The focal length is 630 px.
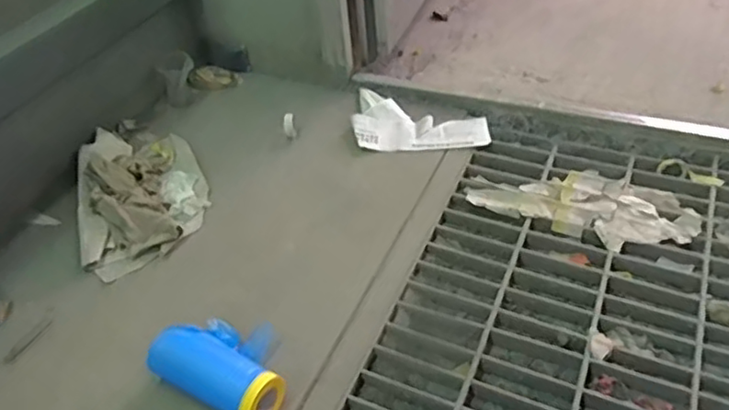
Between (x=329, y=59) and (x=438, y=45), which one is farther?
(x=438, y=45)

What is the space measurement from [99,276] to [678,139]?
0.93 metres

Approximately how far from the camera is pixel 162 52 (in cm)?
118.0

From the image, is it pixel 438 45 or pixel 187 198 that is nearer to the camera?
pixel 187 198

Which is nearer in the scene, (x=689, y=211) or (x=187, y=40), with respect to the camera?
(x=689, y=211)

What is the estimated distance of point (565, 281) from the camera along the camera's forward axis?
891 millimetres

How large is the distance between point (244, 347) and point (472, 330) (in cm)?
29.6

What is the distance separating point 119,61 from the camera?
1.11m

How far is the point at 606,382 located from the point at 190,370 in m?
0.50

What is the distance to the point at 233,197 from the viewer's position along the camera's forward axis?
1.02 metres

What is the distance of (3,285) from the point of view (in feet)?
2.97

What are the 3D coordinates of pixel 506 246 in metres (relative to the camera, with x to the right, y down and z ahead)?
(0.210, 0.062, 0.933)

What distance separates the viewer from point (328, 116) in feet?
3.82

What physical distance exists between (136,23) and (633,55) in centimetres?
95.4

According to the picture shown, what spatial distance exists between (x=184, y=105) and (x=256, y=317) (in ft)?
1.79

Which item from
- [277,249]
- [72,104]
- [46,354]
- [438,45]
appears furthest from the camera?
[438,45]

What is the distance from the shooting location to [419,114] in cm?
114.9

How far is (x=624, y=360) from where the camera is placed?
78.4cm

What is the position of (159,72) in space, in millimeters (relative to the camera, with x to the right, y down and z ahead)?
(-384, -249, 1188)

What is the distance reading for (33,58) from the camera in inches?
38.06

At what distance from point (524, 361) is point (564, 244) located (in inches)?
8.03

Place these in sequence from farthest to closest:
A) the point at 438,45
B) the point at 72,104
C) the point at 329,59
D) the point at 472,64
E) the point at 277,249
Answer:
the point at 438,45 → the point at 472,64 → the point at 329,59 → the point at 72,104 → the point at 277,249

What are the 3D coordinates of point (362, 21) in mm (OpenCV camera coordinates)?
(-3, -341, 1180)
